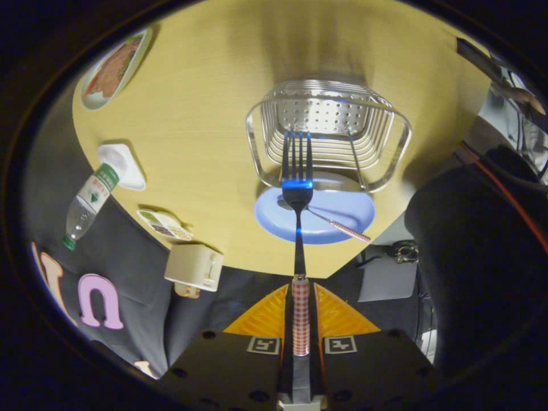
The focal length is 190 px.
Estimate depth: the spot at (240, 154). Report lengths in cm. Looks like 23.8 centimeters.
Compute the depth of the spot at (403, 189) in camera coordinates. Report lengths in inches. It's roughly 9.1 inches from the lens.
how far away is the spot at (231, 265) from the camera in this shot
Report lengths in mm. Its depth is about 697 millimeters.
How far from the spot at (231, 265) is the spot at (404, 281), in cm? roughly 97.6 centimeters
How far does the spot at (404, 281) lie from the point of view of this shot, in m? 0.825 meters, roughly.
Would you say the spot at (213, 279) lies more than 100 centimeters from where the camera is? No
